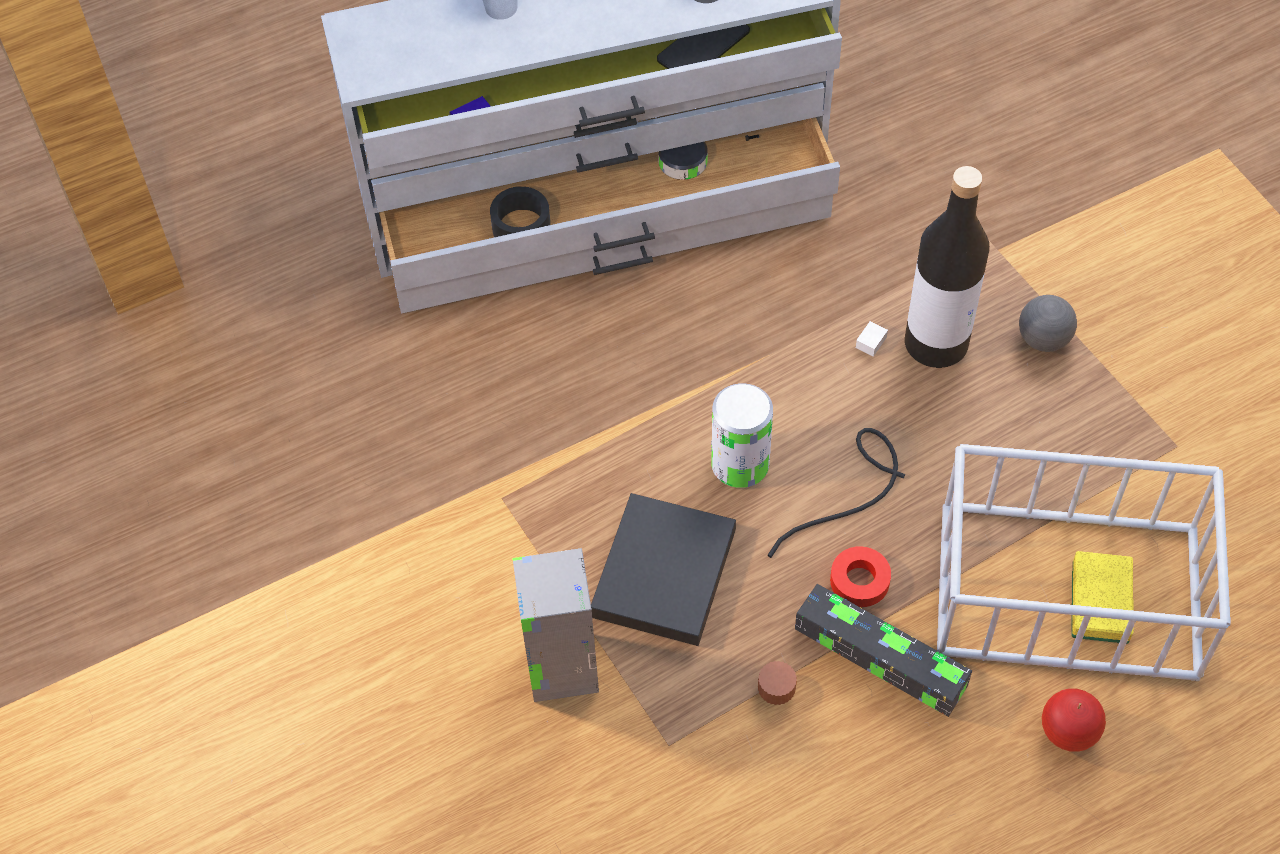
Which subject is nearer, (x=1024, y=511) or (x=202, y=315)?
(x=1024, y=511)

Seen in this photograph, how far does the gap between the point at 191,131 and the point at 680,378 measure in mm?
1052

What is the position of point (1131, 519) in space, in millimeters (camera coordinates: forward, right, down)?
(2132, 544, 102)

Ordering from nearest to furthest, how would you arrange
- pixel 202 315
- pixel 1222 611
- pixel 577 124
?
pixel 1222 611, pixel 577 124, pixel 202 315

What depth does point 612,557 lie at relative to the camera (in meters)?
2.10

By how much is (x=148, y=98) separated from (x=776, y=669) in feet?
6.78

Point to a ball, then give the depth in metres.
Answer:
(1048,323), 2.218 metres

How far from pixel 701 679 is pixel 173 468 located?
1.39m

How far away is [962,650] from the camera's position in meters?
2.05

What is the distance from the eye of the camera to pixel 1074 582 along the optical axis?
6.841 ft

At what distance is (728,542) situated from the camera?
83.15 inches

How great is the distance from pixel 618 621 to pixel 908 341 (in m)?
0.49

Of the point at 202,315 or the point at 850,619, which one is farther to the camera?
the point at 202,315

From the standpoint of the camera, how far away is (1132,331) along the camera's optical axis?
7.492ft

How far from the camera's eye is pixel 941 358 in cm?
224.4

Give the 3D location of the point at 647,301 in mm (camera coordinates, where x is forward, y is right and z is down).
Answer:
(3304, 13, -215)

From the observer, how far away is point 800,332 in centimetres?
326.3

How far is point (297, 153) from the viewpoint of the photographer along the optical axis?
11.481 feet
